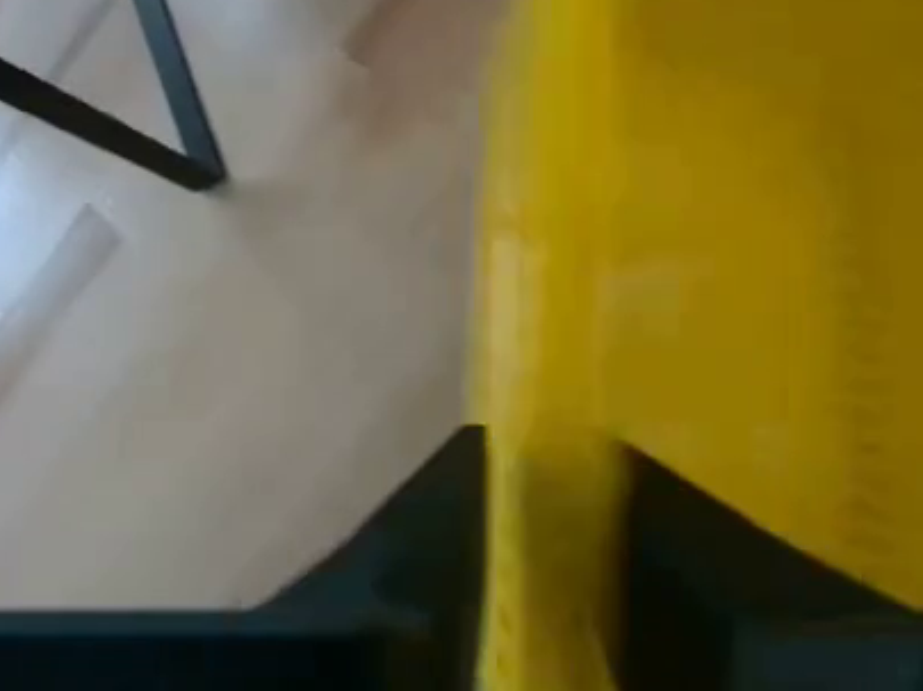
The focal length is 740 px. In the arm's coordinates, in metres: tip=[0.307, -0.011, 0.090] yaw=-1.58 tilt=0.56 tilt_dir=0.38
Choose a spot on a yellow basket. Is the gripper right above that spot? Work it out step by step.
Yellow basket: at (543, 425)
Spot straight below the gripper: (534, 458)
Gap right in the picture: about 0.005 m
Gap up in the picture: about 0.004 m
Picture right, in the arm's axes = (cos(yaw), sin(yaw)) = (cos(-1.58), sin(-1.58)) = (-0.009, -1.000)
Picture up, in the arm's axes = (-sin(yaw), cos(yaw)) = (1.000, -0.009)
Move = gap right * picture right + gap up * picture up = 0.005 * (-0.009, -1.000) + 0.004 * (1.000, -0.009) = (0.004, -0.005) m
Target = tip + move = (0.307, -0.011) + (0.004, -0.005) = (0.311, -0.016) m
Distance to move = sqrt(0.004^2 + (-0.005)^2) = 0.006 m
Lined up (within 0.02 m)? 0.006 < 0.02, so yes
